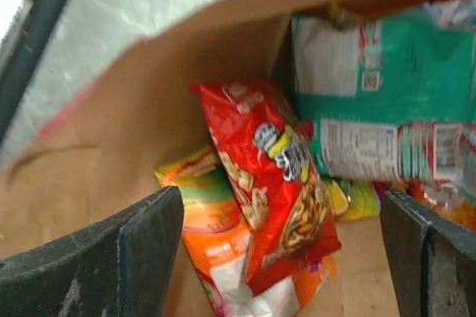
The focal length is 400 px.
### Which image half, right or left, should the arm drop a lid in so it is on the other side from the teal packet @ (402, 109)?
left

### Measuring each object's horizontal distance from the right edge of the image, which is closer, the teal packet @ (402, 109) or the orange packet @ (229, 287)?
the teal packet

